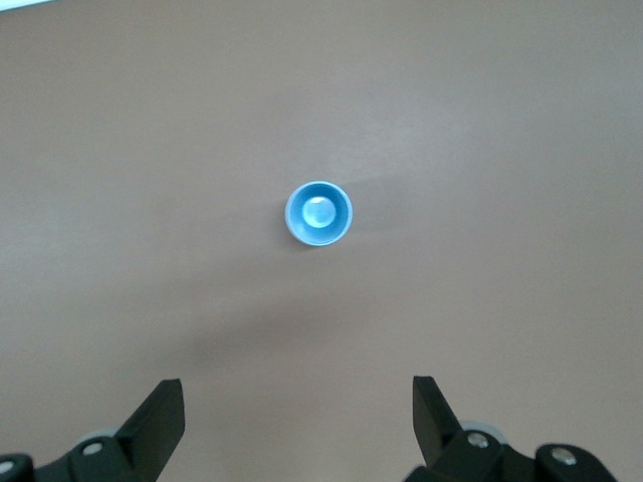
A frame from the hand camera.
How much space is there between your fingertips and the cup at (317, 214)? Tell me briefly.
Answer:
Distance is 42.4 centimetres.
